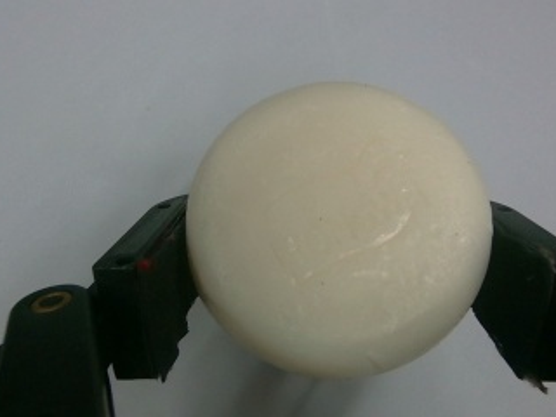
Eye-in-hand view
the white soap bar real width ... 6.2 cm
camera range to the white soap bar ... 7.3 cm
